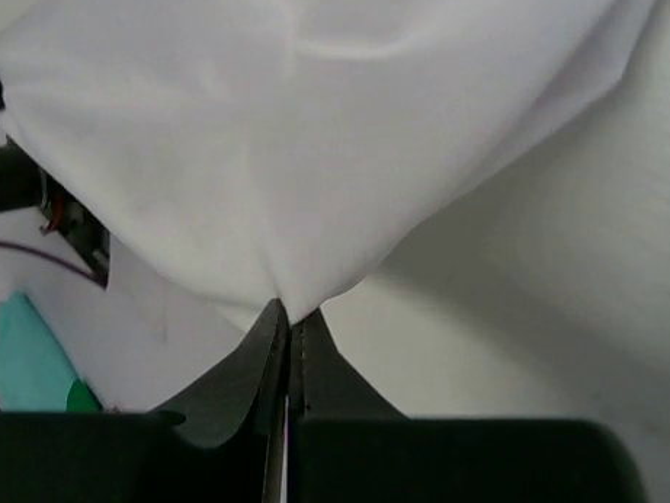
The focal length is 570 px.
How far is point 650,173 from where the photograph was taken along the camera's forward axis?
19.3 centimetres

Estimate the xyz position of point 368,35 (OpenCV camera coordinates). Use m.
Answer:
(0.013, -0.087, 0.228)

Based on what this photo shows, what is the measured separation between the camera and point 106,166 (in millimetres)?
233

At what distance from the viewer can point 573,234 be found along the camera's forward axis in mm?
217

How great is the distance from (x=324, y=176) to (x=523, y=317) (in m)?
0.104

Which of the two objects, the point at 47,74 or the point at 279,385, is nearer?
the point at 279,385

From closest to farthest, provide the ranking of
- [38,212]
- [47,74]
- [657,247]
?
1. [657,247]
2. [47,74]
3. [38,212]

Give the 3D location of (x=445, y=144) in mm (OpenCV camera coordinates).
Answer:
(39, -38, 201)

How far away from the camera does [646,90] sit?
0.619 ft

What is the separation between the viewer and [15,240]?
26.93 inches

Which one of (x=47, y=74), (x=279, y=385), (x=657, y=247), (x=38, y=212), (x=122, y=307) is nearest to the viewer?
(x=279, y=385)

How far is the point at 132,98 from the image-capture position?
9.56 inches

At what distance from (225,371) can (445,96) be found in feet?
0.483

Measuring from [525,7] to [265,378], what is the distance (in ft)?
0.546

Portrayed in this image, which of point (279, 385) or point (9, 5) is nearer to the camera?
point (279, 385)

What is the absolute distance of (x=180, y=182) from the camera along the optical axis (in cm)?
22.4

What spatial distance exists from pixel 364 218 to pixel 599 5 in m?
0.102

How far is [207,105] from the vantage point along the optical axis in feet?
0.785

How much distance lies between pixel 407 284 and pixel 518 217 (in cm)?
6.8

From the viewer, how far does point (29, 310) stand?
28.30 inches

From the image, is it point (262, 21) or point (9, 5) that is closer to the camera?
point (262, 21)

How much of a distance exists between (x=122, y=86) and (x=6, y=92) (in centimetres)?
5.7

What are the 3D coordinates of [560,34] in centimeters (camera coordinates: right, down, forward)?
(7.5, -7.2, 18.9)
